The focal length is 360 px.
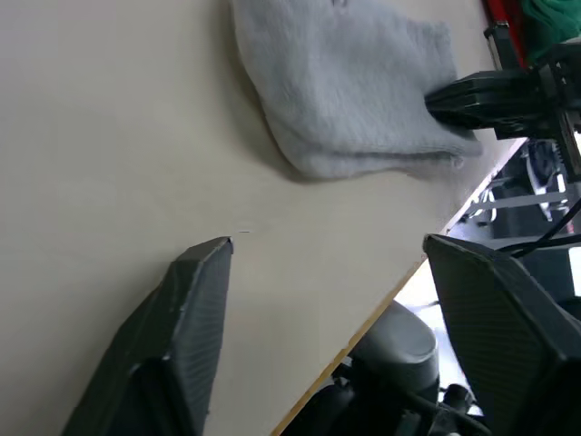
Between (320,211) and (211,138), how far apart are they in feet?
0.153

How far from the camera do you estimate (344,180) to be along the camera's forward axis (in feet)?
0.451

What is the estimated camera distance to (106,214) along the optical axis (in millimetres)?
84

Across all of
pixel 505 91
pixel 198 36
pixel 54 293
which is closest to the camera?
pixel 54 293

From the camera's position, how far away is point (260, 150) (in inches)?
4.54

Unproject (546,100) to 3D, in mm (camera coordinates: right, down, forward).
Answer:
(151, -68, 205)

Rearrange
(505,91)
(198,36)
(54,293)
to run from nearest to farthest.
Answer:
(54,293) → (198,36) → (505,91)

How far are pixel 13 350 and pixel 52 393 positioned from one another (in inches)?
0.47

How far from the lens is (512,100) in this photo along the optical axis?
207 mm

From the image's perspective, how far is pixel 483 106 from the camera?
8.06 inches

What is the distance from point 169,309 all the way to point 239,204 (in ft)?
0.163

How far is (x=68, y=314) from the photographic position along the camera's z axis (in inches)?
3.01

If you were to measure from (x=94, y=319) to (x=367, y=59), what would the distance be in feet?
0.448

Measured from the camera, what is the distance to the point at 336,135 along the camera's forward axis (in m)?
0.124

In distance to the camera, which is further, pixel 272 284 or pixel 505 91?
pixel 505 91

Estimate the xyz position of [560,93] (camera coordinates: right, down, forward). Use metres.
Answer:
(0.155, -0.071, 0.200)

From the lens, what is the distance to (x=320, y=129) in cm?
12.0

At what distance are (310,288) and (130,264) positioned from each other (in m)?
0.059

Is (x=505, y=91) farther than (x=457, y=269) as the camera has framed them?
Yes

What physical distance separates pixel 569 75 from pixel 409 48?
9.9cm

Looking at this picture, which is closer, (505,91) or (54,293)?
(54,293)

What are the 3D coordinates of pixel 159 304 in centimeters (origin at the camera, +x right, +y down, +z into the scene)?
(-2.4, 1.6, 6.5)

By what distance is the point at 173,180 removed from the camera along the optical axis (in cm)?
9.7
